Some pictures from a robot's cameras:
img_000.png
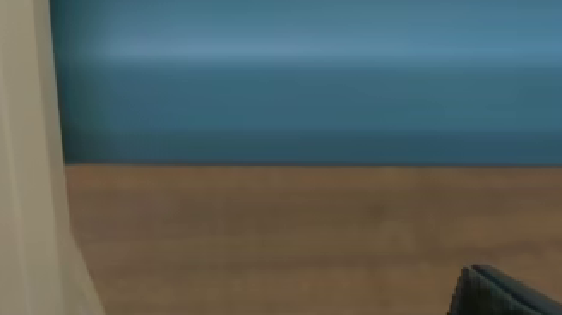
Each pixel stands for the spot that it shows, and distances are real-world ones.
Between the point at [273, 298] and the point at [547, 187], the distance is 22.0cm.
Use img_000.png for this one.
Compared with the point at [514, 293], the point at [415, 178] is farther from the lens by 34.3cm.
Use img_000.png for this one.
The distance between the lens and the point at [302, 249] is 37.0cm.
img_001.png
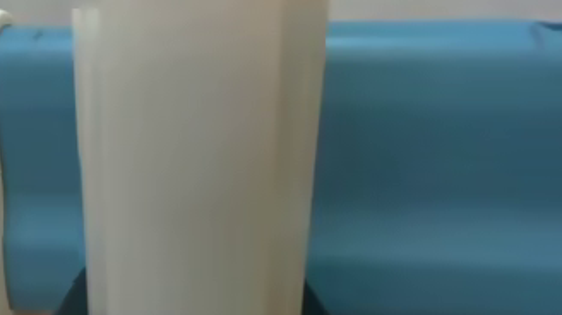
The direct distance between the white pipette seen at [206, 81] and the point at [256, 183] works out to 1.2cm.
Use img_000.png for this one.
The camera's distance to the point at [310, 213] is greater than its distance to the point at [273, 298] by 5.9cm.
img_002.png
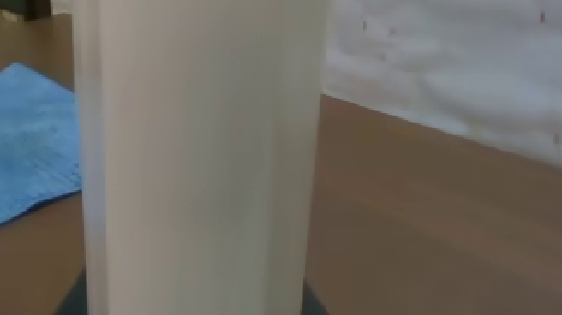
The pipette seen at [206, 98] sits 5.4cm from the camera.
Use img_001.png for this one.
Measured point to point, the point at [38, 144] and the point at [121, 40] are 8.8cm apart.
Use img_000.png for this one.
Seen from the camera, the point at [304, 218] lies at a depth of 39.3cm.
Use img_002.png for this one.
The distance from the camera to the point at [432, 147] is 49.9cm.
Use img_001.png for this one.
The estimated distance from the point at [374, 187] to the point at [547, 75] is 4.2cm.
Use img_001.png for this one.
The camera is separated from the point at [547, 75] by 12.4cm.
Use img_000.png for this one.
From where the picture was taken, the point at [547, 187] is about 43.2cm away.
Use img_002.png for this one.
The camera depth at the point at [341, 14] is 55.6cm.
